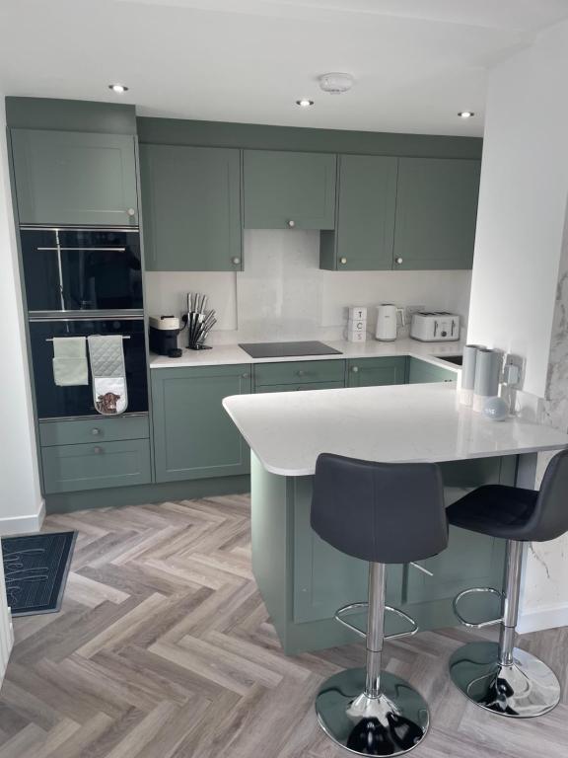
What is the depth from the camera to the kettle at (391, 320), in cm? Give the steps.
Edge pixels: (389, 303), (389, 341)
Real size across the line of sight ~ 28.9 cm
Apparent size = 341 - 303 = 38 px
Focal length ~ 610 px
Depth = focal length * real size / apparent size = 610 * 28.9 / 38 = 463.9 cm
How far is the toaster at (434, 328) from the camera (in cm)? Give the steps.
Edge pixels: (409, 326), (460, 326)
Real size across the line of sight ~ 38.3 cm
Apparent size = 460 - 409 = 51 px
Depth = focal length * real size / apparent size = 610 * 38.3 / 51 = 458.1 cm
